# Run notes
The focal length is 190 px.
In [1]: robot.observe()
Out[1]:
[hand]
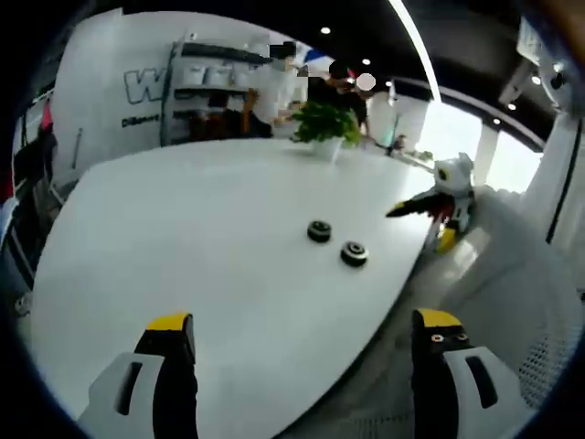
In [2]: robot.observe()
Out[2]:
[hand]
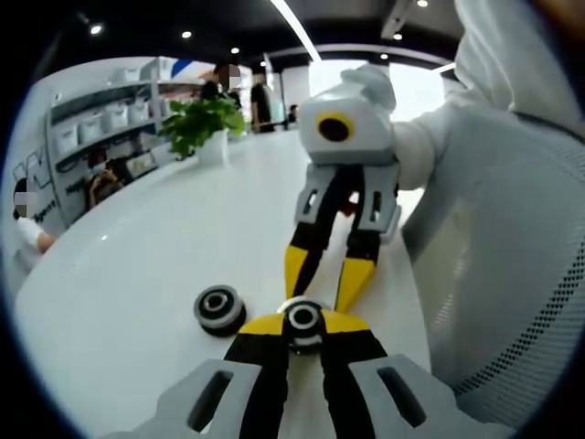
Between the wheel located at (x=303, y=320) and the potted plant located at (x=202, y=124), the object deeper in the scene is the potted plant.
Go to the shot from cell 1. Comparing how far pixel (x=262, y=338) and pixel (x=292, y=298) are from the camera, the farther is pixel (x=292, y=298).
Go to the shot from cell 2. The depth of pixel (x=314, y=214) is 16.0 cm.
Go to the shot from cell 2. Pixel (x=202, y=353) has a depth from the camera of 11.0 cm.
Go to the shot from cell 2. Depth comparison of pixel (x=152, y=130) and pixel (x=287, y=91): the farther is pixel (x=287, y=91).
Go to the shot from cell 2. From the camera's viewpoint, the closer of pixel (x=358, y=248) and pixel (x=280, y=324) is pixel (x=280, y=324).
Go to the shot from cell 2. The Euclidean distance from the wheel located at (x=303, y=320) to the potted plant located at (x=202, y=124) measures 71.1 cm.
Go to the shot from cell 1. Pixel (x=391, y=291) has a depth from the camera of 22.7 cm.
